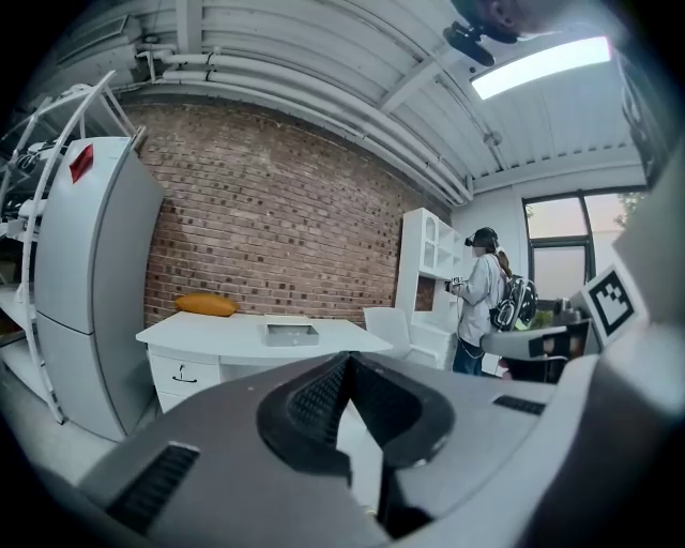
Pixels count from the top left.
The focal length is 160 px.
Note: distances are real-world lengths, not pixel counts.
Point (328, 171) and point (277, 384) sit about 5.2 feet from each other.
The distance separating point (253, 356) and point (364, 247) is roughly 4.1 feet.
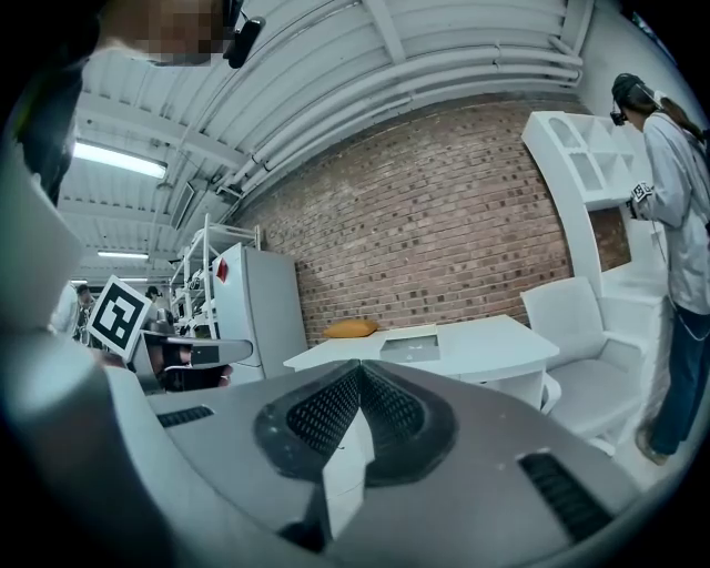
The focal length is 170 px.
Point (448, 259) and point (500, 286) sit about 1.3 feet from each other.
The distance separating point (312, 134) and point (303, 140) is roughly 0.3 feet.
